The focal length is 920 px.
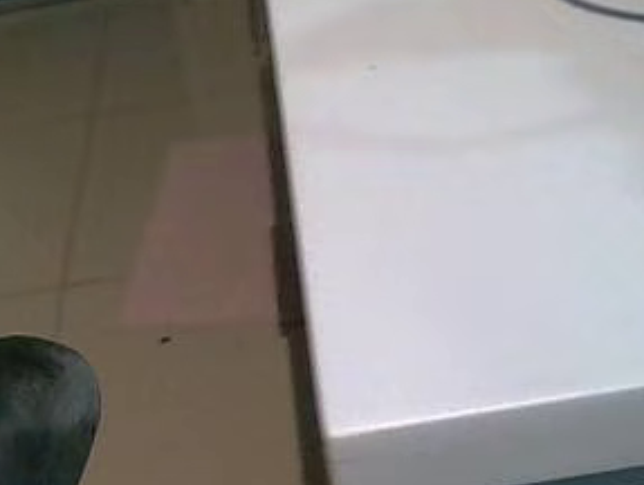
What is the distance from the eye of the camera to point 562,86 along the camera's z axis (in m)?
0.340

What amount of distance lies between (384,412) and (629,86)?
0.168m

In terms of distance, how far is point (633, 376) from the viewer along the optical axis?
23.3 cm

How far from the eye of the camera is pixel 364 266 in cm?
27.7

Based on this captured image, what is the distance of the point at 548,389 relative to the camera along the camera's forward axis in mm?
234

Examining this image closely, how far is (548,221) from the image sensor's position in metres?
0.282

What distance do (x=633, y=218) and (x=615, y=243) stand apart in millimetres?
13

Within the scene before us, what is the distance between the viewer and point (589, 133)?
0.314 m

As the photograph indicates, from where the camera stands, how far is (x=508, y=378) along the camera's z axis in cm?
23.7

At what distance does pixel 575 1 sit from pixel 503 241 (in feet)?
0.518

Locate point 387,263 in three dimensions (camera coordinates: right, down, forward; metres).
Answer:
(0.019, 0.007, 0.277)

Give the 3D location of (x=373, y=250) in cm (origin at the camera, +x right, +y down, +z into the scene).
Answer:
(1.6, 0.3, 28.2)

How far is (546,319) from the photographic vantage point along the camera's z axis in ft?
0.822

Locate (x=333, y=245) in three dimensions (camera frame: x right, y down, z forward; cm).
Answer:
(0.3, 0.1, 28.7)

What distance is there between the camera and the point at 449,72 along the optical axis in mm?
359

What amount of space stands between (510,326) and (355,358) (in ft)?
0.142

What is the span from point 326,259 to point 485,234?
49mm
